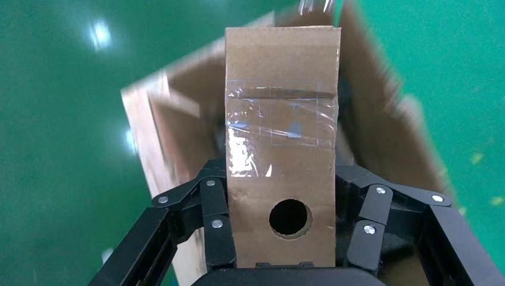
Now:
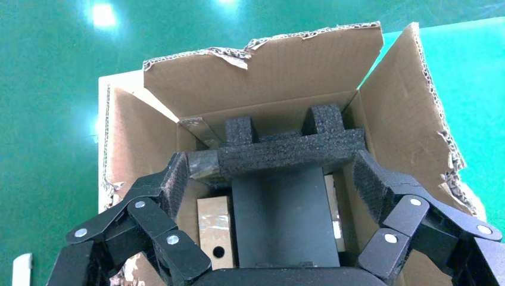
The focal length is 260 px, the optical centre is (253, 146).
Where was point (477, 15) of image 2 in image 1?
out of view
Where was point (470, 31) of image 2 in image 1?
out of view
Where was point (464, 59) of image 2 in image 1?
out of view
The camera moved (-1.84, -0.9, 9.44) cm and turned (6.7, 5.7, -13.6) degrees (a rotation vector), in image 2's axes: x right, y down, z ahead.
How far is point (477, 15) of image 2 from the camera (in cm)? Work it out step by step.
Same point in image 1: out of view, so can't triangulate
Estimated depth ~ 43.7 cm
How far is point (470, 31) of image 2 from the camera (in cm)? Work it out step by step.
Same point in image 1: out of view, so can't triangulate
Estimated depth ~ 42.9 cm
